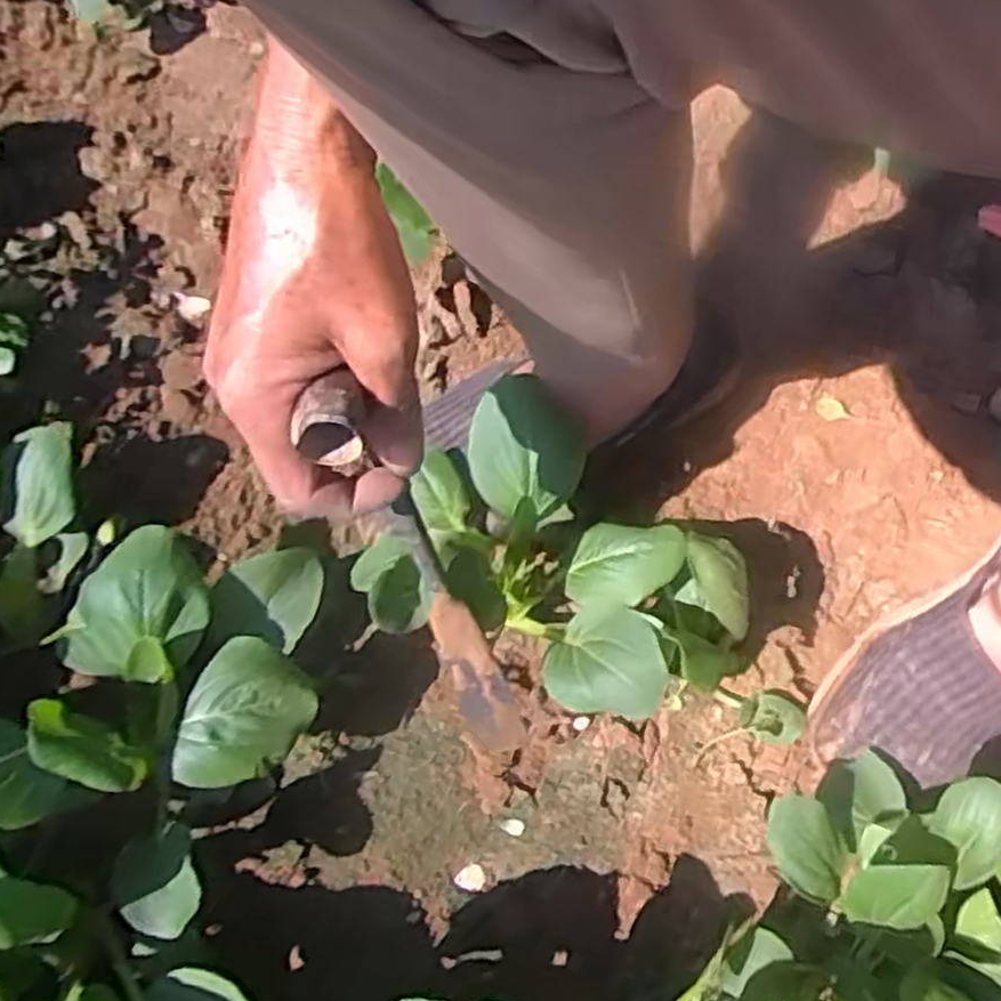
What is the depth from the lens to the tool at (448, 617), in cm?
37.8
